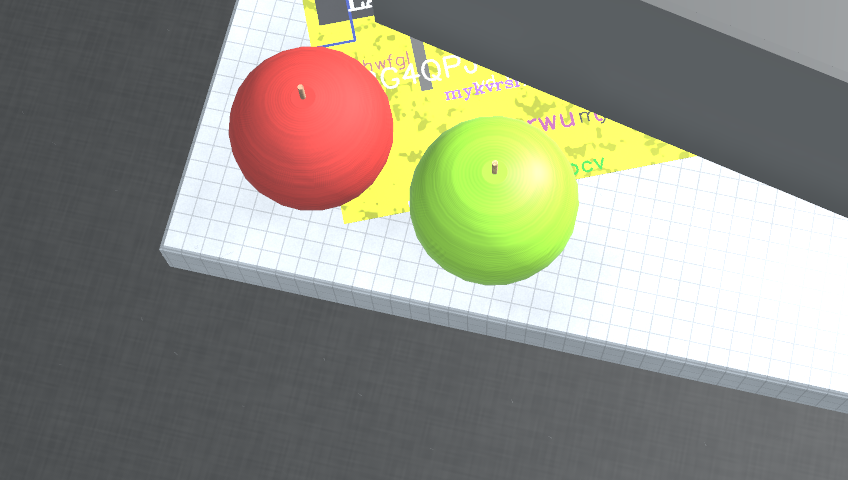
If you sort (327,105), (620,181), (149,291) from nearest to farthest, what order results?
(327,105)
(620,181)
(149,291)

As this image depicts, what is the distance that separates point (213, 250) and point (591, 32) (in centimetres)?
20.4

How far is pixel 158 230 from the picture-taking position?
155.4cm

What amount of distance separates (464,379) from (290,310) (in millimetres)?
199

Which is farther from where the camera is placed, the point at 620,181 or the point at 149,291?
the point at 149,291

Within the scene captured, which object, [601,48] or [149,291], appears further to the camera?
[149,291]

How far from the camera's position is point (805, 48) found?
697 millimetres

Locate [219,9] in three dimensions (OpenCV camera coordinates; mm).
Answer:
(-234, -264, 1640)

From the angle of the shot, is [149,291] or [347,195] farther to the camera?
[149,291]

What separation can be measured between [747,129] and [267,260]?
22.8 cm

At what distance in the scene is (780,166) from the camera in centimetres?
65.4

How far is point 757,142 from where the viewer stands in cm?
64.3

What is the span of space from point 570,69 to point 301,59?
0.410 feet

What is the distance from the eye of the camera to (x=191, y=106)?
1.601 metres

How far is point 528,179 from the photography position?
23.99 inches

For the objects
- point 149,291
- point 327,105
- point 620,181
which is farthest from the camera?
point 149,291

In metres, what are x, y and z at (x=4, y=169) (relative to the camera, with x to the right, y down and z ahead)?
(-0.464, -0.078, 1.584)

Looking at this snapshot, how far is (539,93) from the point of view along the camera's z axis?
69.7 centimetres

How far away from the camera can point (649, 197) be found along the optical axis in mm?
678

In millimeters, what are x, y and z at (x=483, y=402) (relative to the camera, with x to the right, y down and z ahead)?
(62, 168, 1480)

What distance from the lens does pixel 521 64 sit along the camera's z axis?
0.681 metres

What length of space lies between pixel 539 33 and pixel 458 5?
0.133 ft

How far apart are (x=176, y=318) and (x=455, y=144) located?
0.951 metres
